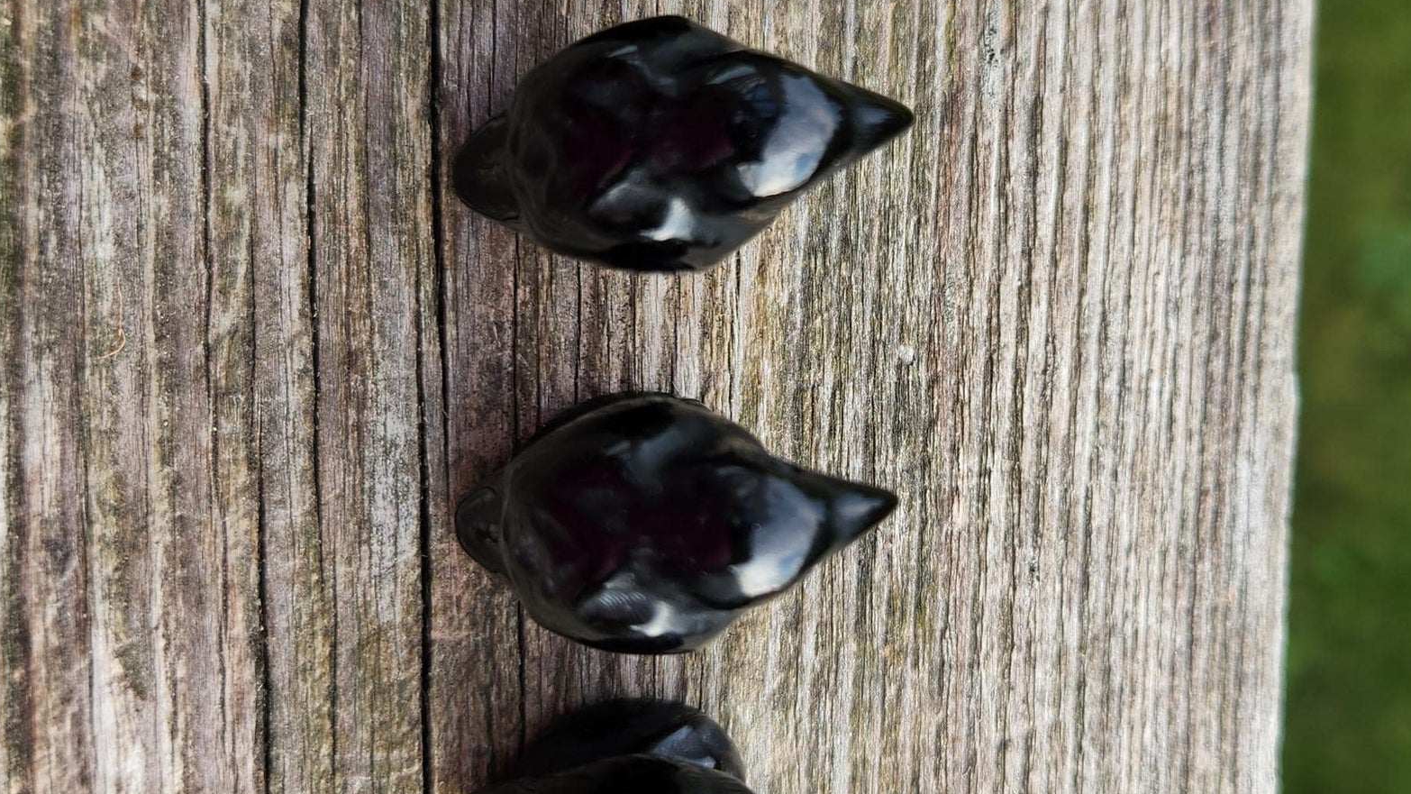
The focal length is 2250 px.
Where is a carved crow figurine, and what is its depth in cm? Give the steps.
Pixel: (666, 143)
Edge pixels: (455, 171), (909, 110)
Apparent size = sqrt((909 - 455)^2 + (171 - 110)^2) = 458 px
True size: about 3.8 cm
Depth = focal length * true size / apparent size = 2250 * 3.8 / 458 = 18.7 cm
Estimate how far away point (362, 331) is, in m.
0.22
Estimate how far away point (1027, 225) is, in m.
0.24
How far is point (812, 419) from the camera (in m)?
0.23
